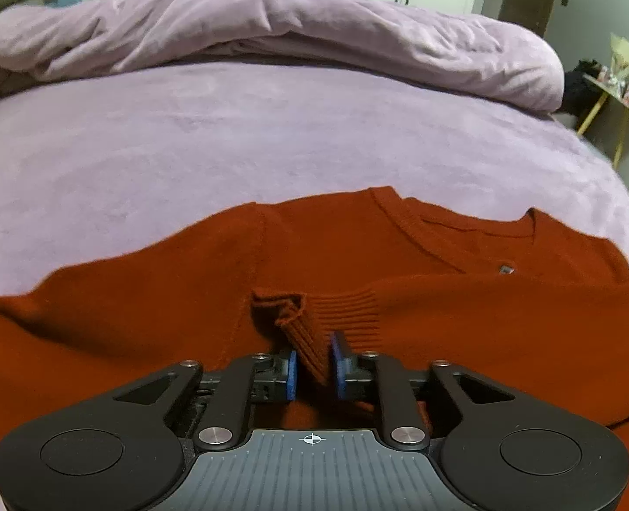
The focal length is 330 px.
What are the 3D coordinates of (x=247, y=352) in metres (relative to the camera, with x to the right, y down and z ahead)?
(-0.034, 0.049, 0.157)

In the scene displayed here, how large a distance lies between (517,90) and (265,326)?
0.765m

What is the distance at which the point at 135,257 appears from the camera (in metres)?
0.186

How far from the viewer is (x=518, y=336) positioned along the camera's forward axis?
0.576 ft

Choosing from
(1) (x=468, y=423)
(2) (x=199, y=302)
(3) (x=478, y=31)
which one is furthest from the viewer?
(3) (x=478, y=31)

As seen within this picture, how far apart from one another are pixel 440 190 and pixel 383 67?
0.413 m

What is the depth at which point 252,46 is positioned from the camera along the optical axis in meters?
0.541

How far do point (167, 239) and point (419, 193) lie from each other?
8.57 inches

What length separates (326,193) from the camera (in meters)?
0.269

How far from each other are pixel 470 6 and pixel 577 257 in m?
1.986

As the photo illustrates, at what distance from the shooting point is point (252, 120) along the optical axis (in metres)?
0.355

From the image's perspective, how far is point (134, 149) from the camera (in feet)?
0.956

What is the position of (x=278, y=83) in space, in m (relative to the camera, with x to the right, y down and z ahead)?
(-0.055, -0.268, 0.457)

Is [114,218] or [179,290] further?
[114,218]

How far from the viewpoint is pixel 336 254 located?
0.697 ft

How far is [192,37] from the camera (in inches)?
19.40

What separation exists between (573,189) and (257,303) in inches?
18.82

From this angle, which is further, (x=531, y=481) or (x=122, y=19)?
(x=122, y=19)

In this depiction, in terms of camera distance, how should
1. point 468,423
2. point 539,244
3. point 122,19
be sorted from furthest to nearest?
point 122,19
point 539,244
point 468,423

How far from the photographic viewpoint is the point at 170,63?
53.4 cm

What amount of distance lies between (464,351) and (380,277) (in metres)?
0.070

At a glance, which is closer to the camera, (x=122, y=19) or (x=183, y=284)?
(x=183, y=284)

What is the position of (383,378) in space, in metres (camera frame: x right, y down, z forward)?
(0.019, 0.035, 0.086)
